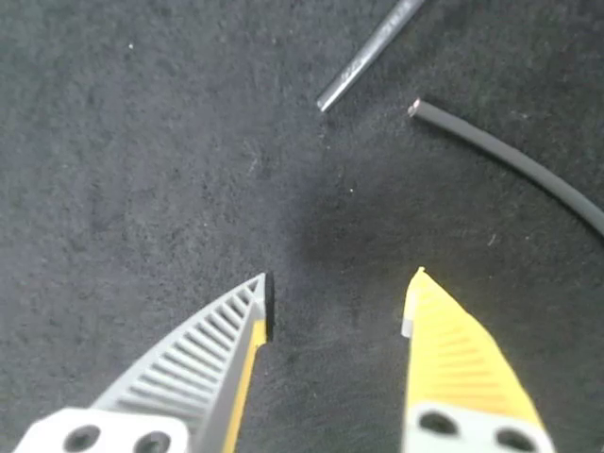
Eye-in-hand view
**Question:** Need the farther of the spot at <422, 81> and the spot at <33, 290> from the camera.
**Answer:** The spot at <33, 290>

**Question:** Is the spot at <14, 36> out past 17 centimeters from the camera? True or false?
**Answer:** False

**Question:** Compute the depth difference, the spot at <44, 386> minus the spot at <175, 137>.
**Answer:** 2.7 centimeters

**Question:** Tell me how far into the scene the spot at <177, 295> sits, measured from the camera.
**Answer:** 14.1 centimeters

